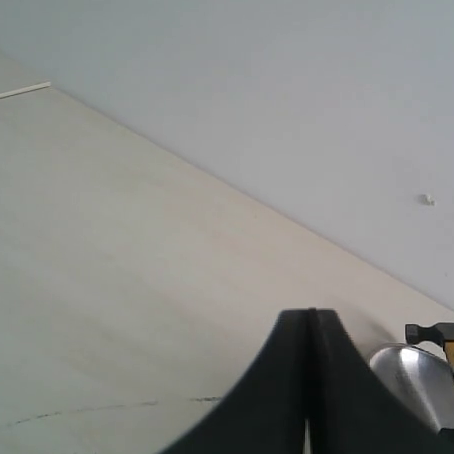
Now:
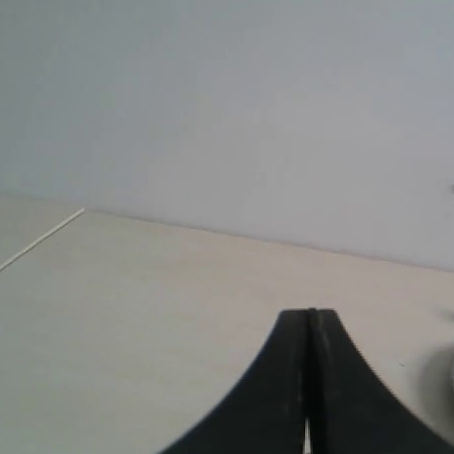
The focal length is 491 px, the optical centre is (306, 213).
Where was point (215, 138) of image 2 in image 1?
[212, 67]
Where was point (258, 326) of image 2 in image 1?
[198, 265]
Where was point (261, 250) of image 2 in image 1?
[219, 194]
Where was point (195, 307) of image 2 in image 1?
[140, 226]
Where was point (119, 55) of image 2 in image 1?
out of view
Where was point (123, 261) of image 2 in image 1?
[77, 155]
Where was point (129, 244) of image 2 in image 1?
[88, 140]
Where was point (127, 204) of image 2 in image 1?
[97, 99]
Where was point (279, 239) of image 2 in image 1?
[240, 189]
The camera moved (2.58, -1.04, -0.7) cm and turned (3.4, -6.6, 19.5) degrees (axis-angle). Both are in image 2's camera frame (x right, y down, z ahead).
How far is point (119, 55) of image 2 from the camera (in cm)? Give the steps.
Match in image 1: out of view, so can't triangulate
Estimated depth ~ 63.2 cm
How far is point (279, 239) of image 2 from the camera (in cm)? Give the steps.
Match in image 1: (240, 189)
Lens distortion: small
With the camera's turn undone = (240, 189) rotated by (-3.4, 6.6, -19.5) degrees = (297, 231)
Shift in x = 297 - 279 = 18 px
Pixels from centre = 297 - 306 = -9 px
Depth = (focal length * move right - pixels from centre * move ahead) / shift = (491 * 2.58 - (-9) * (-0.7)) / 18 = (1266.78 - 6.3) / 18 = 1260.48 / 18 = 70.0 cm
